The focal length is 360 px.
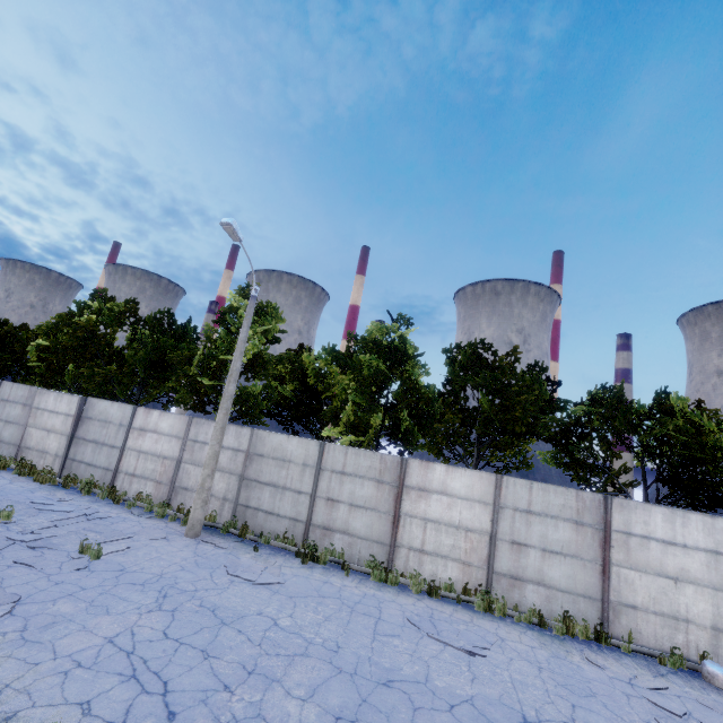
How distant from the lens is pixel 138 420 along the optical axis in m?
15.8

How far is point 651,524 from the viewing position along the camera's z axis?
10195 mm

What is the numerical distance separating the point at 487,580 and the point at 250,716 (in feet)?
26.3

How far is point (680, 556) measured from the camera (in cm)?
986

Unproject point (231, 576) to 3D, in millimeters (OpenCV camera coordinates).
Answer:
(-3415, 5632, 9461)

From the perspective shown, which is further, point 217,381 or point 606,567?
point 217,381

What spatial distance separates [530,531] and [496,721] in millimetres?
5860

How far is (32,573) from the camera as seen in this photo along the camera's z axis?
7.85 meters

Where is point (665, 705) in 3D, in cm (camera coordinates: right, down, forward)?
(600, 678, 713)

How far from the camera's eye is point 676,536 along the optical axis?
9992 millimetres

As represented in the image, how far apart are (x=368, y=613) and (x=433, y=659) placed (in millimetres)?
1925

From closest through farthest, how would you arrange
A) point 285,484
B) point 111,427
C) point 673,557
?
point 673,557 → point 285,484 → point 111,427

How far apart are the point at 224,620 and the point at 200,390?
1267 centimetres

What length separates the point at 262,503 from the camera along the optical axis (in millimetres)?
13320

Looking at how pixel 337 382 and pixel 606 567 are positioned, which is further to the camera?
pixel 337 382

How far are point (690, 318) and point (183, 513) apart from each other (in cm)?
10341

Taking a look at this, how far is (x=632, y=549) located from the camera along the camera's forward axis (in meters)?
10.2

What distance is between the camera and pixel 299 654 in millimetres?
6715

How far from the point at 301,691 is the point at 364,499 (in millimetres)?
6700

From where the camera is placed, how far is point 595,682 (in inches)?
299

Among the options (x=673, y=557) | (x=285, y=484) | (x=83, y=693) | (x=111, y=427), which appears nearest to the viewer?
(x=83, y=693)

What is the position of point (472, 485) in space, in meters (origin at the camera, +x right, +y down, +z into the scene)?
(3.59, 3.99, 11.67)

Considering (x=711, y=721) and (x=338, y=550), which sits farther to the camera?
(x=338, y=550)
